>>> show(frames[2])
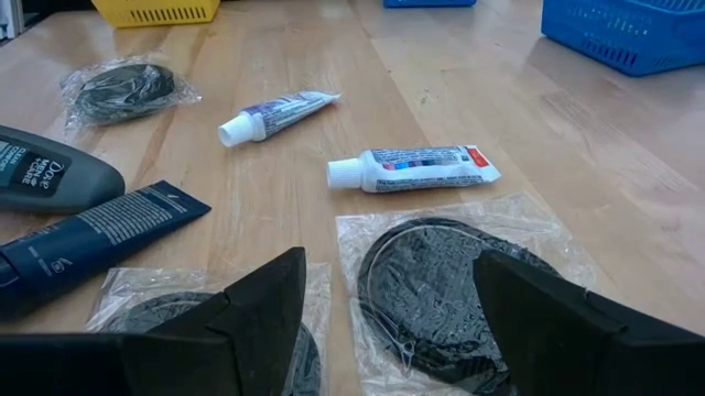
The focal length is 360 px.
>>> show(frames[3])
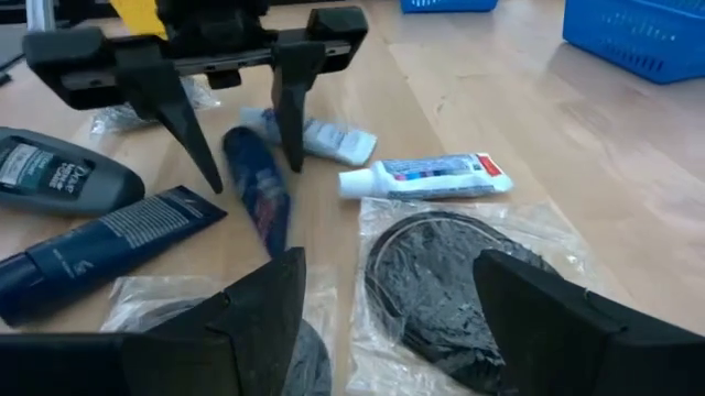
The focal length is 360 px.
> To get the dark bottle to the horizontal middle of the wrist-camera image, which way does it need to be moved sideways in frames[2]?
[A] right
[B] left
[A]
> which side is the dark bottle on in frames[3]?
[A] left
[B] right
[A]
